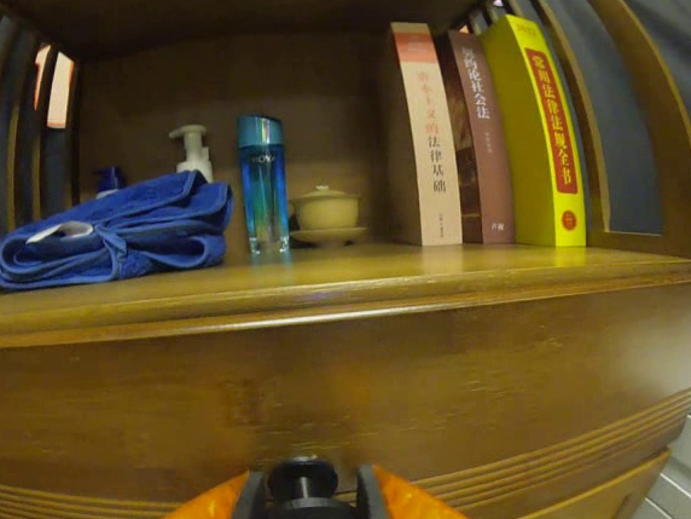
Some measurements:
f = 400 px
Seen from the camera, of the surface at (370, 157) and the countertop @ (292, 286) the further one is the surface at (370, 157).
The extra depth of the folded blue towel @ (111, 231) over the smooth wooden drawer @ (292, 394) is 9.0 cm.
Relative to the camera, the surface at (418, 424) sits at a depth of 14.0 cm.
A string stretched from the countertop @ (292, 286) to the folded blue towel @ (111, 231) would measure 15.4 cm.
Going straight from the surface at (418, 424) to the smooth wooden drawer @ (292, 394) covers 5.2 cm.
